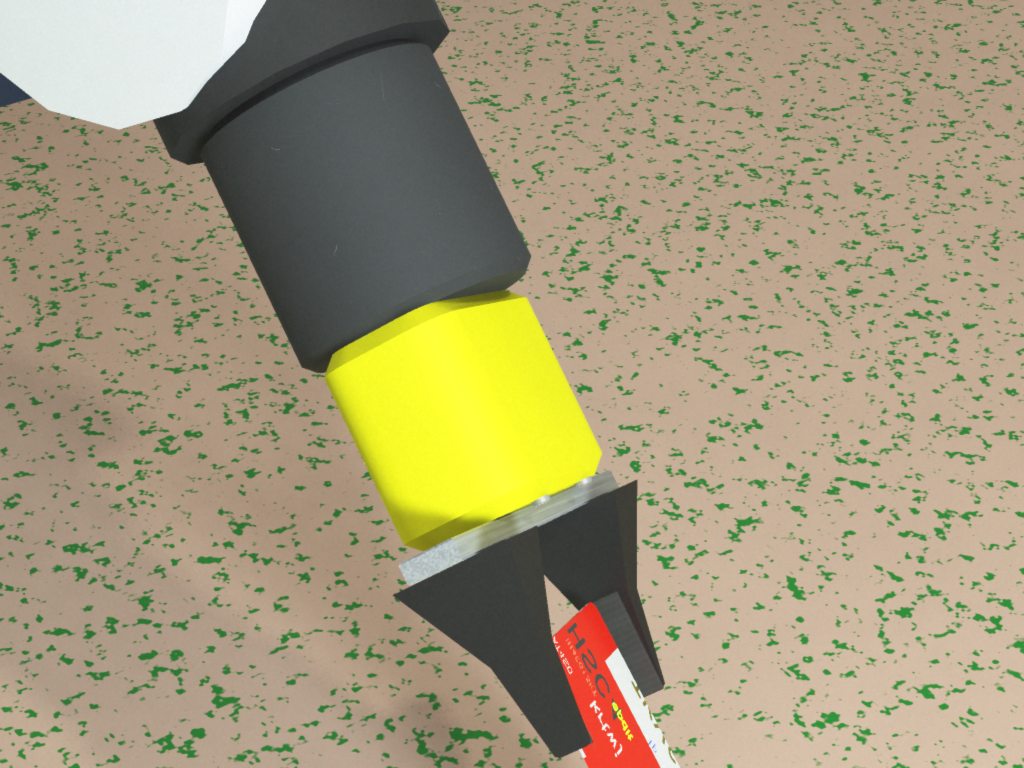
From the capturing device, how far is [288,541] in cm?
86.8

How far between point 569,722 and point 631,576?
7.5cm

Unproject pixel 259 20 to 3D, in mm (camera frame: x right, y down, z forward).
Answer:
(-63, -91, 591)

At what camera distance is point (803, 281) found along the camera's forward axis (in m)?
1.024

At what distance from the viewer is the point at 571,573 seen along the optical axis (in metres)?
0.653

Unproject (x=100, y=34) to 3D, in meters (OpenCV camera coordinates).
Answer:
(-0.105, -0.089, 0.604)

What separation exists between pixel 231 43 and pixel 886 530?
37.8 centimetres

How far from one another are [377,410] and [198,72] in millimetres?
96

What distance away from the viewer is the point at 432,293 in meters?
0.595

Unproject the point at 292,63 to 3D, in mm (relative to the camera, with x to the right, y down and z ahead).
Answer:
(-55, -80, 591)

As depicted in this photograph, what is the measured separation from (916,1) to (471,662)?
23.69 inches

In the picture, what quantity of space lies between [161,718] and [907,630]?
257mm

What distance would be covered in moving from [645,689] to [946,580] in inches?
9.11

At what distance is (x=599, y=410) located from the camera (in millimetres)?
940

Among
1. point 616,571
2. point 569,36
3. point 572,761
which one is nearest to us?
point 616,571

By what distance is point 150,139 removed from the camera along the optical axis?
3.751 ft

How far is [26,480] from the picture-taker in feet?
2.959

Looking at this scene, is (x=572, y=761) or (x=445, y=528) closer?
(x=445, y=528)

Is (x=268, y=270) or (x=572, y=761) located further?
(x=572, y=761)

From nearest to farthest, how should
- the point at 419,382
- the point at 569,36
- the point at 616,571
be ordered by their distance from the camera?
the point at 419,382
the point at 616,571
the point at 569,36

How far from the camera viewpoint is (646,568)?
0.853m

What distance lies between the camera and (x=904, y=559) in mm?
856

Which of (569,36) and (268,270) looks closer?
(268,270)
